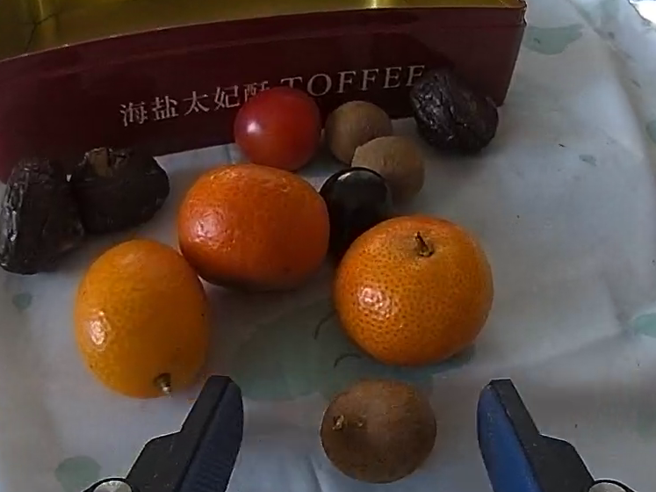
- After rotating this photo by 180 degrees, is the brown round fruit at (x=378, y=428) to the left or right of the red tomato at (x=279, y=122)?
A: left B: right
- A
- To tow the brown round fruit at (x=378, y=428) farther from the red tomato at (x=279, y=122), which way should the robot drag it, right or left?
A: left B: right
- B
